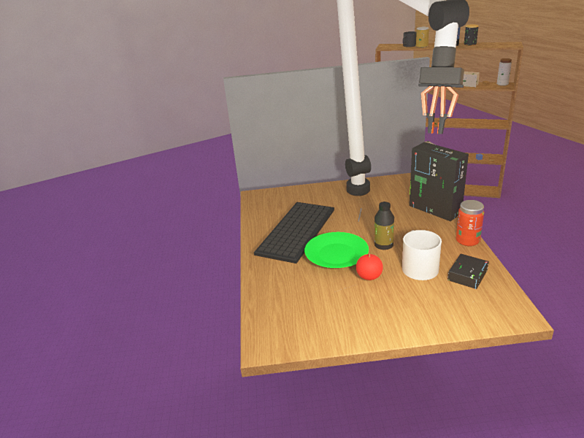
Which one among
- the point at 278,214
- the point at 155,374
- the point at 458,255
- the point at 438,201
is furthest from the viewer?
the point at 155,374

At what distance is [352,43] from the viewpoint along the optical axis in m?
1.465

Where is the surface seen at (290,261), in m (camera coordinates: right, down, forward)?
(-0.003, 0.116, 1.346)

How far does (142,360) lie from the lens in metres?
2.322

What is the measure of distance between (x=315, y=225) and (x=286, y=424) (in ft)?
3.080

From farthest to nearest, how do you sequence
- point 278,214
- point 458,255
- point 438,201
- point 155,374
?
point 155,374 > point 278,214 > point 438,201 > point 458,255

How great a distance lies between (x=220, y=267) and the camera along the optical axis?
2.919 metres

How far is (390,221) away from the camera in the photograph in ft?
4.352

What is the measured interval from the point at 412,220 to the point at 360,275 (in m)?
0.341

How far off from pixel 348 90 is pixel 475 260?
2.078 ft

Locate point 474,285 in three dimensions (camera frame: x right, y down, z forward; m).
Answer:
(0.439, 0.159, 1.194)

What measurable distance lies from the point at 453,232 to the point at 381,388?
949mm

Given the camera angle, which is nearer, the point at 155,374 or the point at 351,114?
the point at 351,114

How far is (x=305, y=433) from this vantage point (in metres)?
1.927

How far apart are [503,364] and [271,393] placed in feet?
3.295

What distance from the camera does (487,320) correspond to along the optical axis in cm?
110.6

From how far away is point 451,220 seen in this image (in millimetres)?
1467

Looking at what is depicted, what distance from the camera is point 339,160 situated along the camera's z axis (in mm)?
1830

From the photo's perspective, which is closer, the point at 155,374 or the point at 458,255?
the point at 458,255

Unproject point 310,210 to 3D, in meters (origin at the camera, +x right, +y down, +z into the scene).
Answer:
(0.058, -0.026, 1.556)

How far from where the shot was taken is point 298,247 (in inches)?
54.31

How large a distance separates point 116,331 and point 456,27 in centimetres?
213.1

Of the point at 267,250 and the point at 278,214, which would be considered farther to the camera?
the point at 278,214
